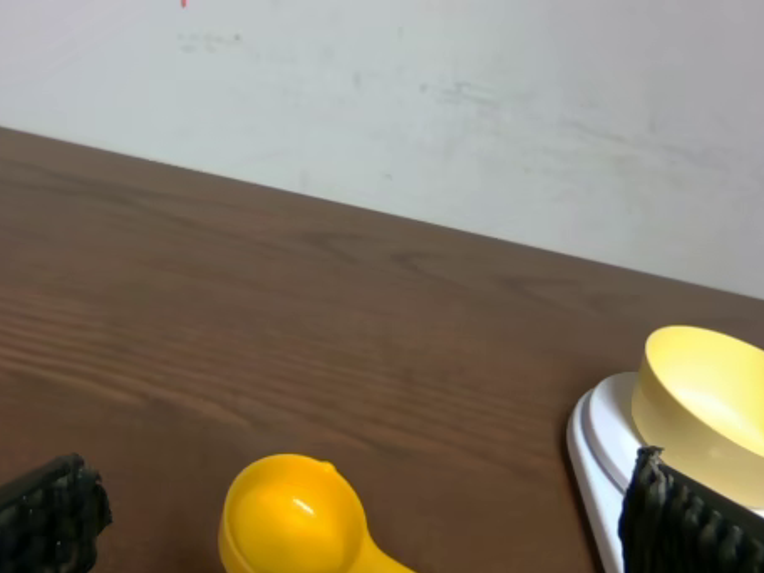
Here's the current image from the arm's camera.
For the bright yellow scoop at pixel x=305, y=535, what's the left/right correction for the gripper?
(A) right 1 inch
(B) left 1 inch
(B) left 1 inch
how much to nudge the hand left or right for the white scale at pixel x=597, y=478
(A) right 5 inches
(B) left 5 inches
(A) right 5 inches
How far should I advance the hand so its fingertips are level with the pale-yellow bowl at pixel x=741, y=416?
(A) 6 inches
(B) 12 inches
(C) 16 inches
(D) 8 inches
(D) 8 inches
how far sideways is the pale-yellow bowl at pixel x=741, y=416 from the tool tip
(A) left 9 inches
(B) right 9 inches
(B) right 9 inches
